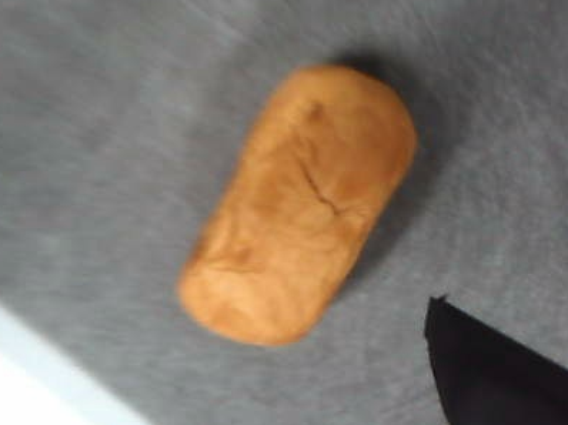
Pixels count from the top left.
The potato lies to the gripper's right.
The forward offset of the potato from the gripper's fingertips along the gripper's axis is 61 mm.
